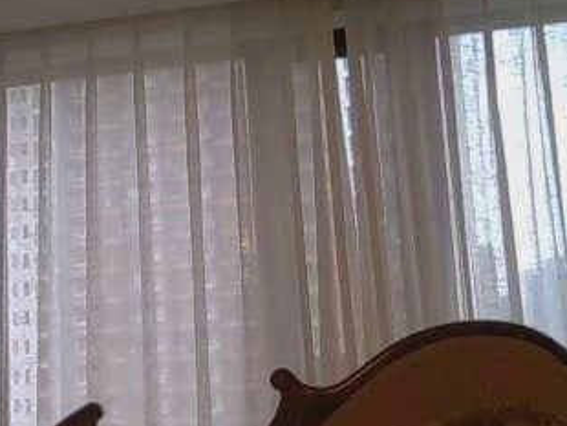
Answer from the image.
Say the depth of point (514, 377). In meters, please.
1.866 m
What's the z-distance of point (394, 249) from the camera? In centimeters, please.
264.8 cm
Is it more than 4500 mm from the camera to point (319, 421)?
no
